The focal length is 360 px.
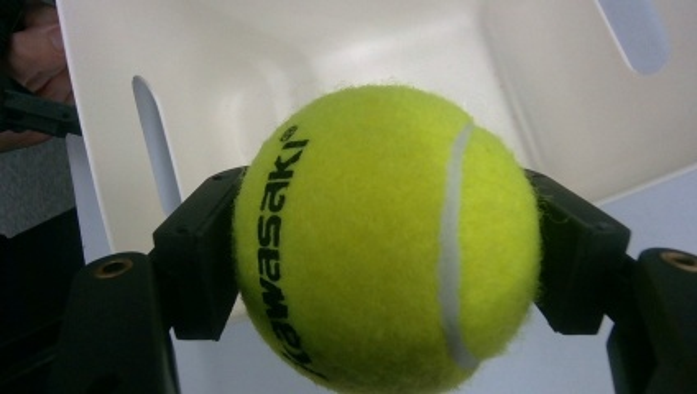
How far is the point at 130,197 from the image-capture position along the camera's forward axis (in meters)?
0.14

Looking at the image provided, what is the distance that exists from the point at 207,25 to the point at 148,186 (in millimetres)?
139

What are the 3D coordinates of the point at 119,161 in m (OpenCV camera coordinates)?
(-0.091, -0.014, 0.142)

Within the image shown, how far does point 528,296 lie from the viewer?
2.82 inches

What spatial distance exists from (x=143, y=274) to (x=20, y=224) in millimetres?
1249

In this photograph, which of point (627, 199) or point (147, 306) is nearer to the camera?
point (147, 306)

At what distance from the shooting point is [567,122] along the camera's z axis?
0.849 ft

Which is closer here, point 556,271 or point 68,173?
point 556,271

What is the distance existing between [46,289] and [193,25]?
353mm

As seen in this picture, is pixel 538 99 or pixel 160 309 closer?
pixel 160 309

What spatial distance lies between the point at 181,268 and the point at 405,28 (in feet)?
0.89

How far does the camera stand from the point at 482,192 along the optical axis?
64mm

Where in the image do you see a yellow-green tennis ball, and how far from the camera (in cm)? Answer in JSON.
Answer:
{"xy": [387, 238], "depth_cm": 6.0}

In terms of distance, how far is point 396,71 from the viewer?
0.28 meters

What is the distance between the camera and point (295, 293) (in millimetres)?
64

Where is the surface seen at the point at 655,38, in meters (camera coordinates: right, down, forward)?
(0.252, -0.130, 0.291)

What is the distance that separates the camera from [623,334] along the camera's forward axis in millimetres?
67

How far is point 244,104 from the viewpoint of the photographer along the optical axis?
0.28 m
